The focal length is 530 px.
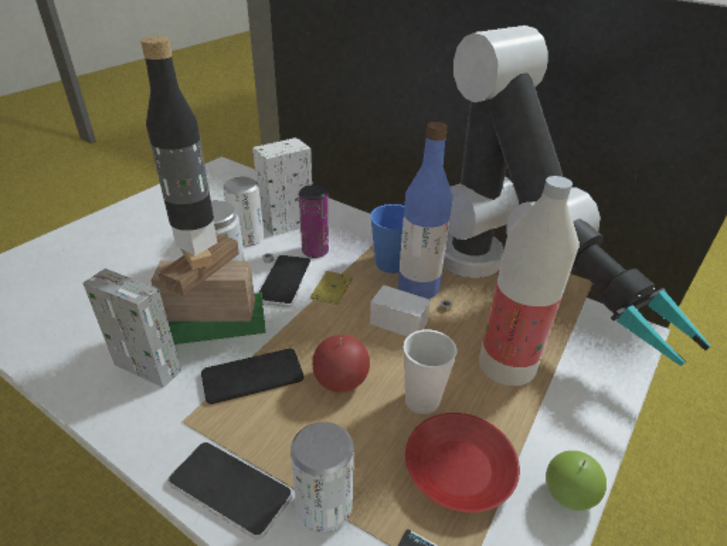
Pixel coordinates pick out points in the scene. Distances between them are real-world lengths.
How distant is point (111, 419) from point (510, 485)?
20.89 inches

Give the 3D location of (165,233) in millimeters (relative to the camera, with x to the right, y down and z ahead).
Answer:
(-405, -80, 1086)

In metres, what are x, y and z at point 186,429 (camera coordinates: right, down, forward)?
(-0.238, 0.209, 0.703)

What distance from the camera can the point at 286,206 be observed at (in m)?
1.066

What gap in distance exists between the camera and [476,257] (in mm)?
982

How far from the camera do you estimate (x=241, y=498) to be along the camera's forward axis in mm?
617

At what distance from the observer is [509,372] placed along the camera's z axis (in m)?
0.760

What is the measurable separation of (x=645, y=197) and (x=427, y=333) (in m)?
0.610

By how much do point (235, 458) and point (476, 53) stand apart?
0.660 meters

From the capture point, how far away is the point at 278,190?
3.396ft

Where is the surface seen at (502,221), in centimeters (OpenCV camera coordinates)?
(25.1, -9.2, 95.3)

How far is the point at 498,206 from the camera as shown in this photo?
0.923 metres

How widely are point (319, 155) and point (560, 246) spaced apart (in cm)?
97.8

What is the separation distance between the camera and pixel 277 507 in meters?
0.609

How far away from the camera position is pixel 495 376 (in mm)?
778

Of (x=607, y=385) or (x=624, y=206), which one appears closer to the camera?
(x=607, y=385)

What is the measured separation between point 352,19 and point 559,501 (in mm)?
1083

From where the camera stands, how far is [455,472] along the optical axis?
2.142 ft

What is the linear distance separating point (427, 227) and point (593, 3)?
0.506m
